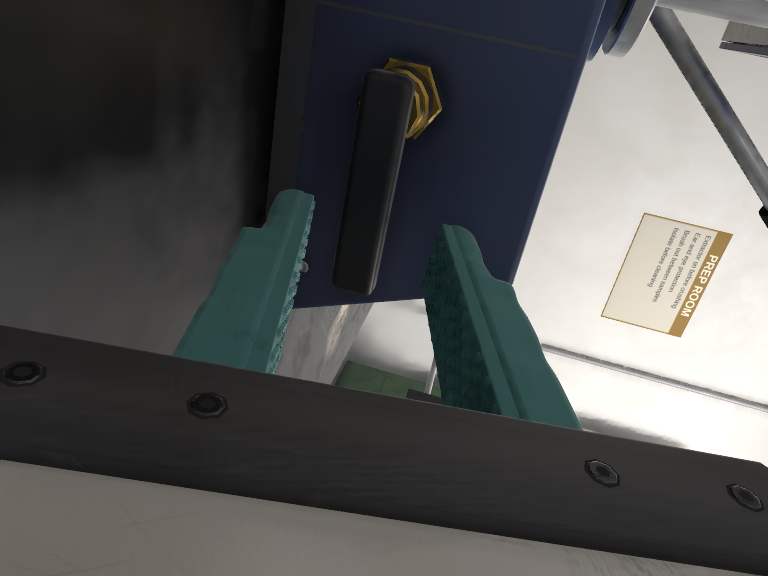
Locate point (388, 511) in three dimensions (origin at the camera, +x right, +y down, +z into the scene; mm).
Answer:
(0, 24, 61)

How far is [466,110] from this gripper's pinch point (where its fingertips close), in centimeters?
7.0

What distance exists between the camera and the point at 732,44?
1.483m

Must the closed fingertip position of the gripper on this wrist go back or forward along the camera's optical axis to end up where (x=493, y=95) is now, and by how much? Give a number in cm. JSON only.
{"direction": "forward", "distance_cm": 2.6}

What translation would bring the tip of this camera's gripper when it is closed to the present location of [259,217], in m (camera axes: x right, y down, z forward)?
(-0.054, -0.018, 0.083)

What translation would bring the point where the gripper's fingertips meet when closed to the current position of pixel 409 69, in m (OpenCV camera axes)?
(0.013, -0.060, 0.009)

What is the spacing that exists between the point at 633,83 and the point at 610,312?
0.810 meters

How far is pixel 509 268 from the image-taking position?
0.238 metres

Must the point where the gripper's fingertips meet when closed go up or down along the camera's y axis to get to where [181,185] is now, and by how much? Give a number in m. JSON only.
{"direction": "up", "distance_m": 0.019}

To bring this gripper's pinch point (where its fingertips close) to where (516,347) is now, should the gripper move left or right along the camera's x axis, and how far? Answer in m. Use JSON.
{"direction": "right", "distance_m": 0.032}

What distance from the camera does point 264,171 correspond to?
0.259 metres

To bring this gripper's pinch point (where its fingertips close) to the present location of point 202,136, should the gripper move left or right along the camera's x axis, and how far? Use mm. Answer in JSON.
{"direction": "left", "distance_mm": 58}

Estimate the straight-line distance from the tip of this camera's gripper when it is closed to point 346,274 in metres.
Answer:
0.023

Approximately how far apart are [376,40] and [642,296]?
6.869 ft

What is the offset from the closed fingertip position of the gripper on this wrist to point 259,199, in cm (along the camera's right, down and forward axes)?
(-5.3, -2.6, 7.7)

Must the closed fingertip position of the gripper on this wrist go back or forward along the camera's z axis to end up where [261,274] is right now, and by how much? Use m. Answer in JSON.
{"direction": "back", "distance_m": 0.064}

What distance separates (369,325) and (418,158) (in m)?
2.169

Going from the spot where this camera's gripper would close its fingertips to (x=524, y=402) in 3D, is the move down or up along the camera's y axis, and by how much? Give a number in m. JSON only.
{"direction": "down", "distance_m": 0.035}

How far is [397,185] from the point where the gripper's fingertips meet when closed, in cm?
5.6

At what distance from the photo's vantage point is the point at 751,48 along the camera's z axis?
1357 millimetres
